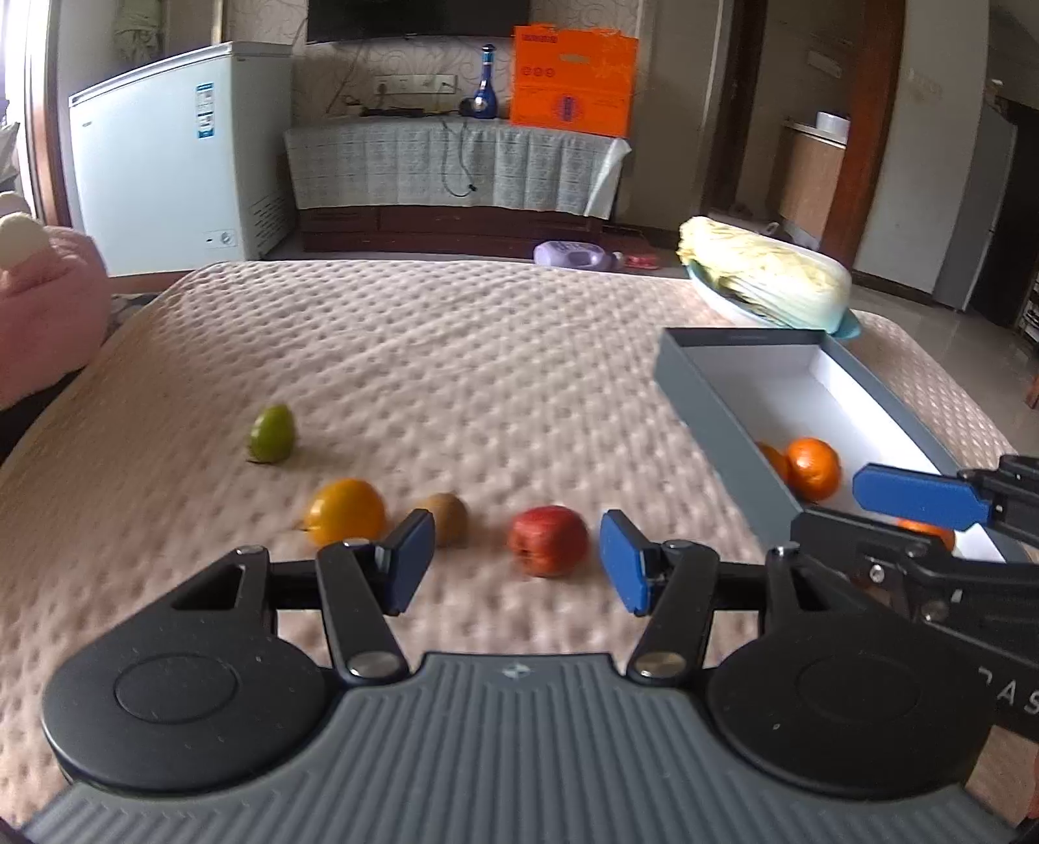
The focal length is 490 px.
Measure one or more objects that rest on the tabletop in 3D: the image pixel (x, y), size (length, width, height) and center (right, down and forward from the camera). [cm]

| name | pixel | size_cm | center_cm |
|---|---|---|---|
| red apple | [550, 541] | [3.5, 2.3, 2.8] | [1.3, 5.7, 21.2] |

